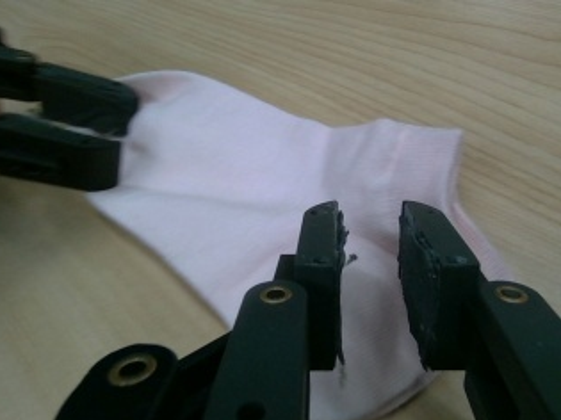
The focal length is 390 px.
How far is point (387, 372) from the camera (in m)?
0.086
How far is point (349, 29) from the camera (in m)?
0.199
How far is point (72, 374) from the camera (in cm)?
12.7
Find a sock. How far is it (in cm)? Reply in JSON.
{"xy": [234, 164], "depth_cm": 15.7}
